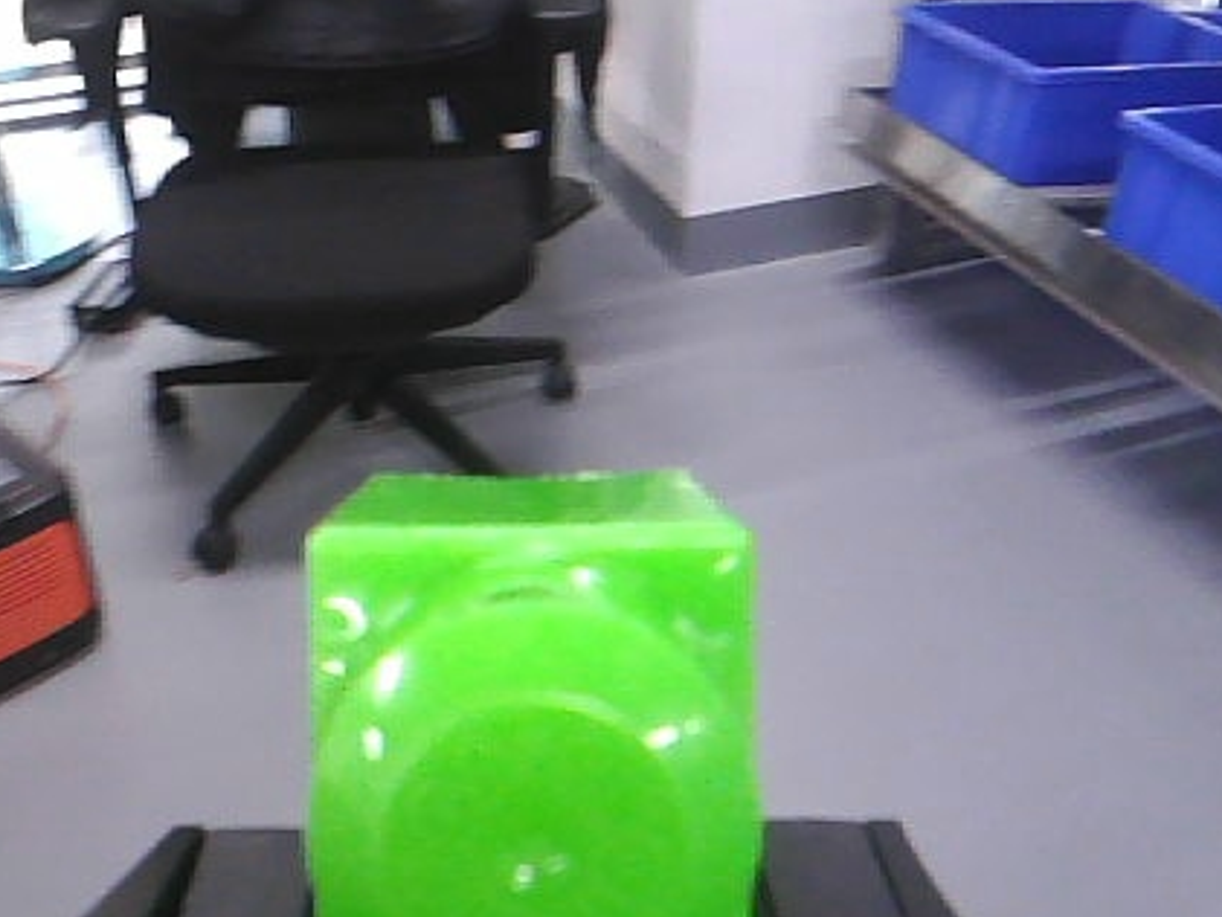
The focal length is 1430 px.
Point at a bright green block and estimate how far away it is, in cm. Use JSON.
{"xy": [538, 822], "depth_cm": 9.4}
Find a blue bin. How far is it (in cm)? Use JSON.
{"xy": [1028, 82], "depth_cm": 183.8}
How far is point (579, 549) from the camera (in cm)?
10.2
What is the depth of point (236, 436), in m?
2.10
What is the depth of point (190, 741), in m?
1.60
